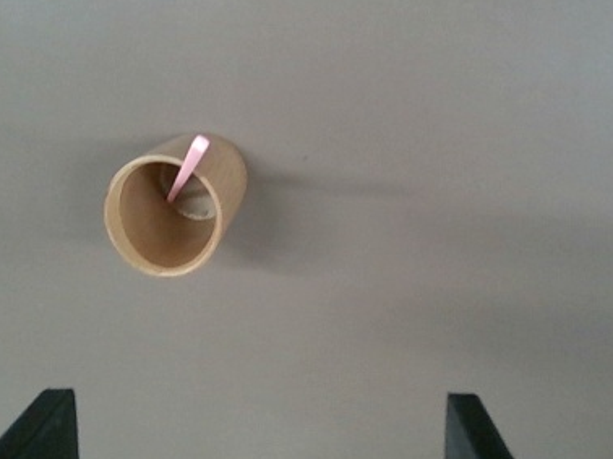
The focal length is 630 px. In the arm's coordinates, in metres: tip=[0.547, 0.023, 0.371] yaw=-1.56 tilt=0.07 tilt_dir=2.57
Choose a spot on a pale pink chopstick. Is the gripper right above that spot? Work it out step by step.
Pale pink chopstick: pixel (198, 148)
Going straight down, the gripper lands at: (309, 171)
Gap right in the picture ≈ -0.059 m
Gap up in the picture ≈ 0.042 m
Picture right, in the arm's axes = (cos(yaw), sin(yaw)) = (cos(-1.56), sin(-1.56)) = (0.011, -1.000)
Picture up, in the arm's axes = (-sin(yaw), cos(yaw)) = (1.000, 0.011)
Move = gap right × picture right + gap up × picture up = -0.059 × (0.011, -1.000) + 0.042 × (1.000, 0.011) = (0.041, 0.059) m
New position = tip + move = (0.547, 0.023) + (0.041, 0.059) = (0.588, 0.082) m
Length of the move = √(0.041² + 0.059²) = 0.072 m
Lined up (within 0.02 m)? 0.072 ≥ 0.02, so no
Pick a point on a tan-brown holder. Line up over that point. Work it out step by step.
Tan-brown holder: pixel (166, 240)
Going straight down, the gripper lands at: (309, 171)
Gap right in the picture ≈ -0.104 m
Gap up in the picture ≈ -0.038 m
Picture right, in the arm's axes = (cos(yaw), sin(yaw)) = (cos(-1.56), sin(-1.56)) = (0.011, -1.000)
Picture up, in the arm's axes = (-sin(yaw), cos(yaw)) = (1.000, 0.011)
Move = gap right × picture right + gap up × picture up = -0.104 × (0.011, -1.000) + (-0.038) × (1.000, 0.011) = (-0.039, 0.104) m
New position = tip + move = (0.547, 0.023) + (-0.039, 0.104) = (0.508, 0.127) m
Length of the move = √((-0.039)² + 0.104²) = 0.111 m
Lined up before the move (within 0.02 m)? 0.111 ≥ 0.02, so no
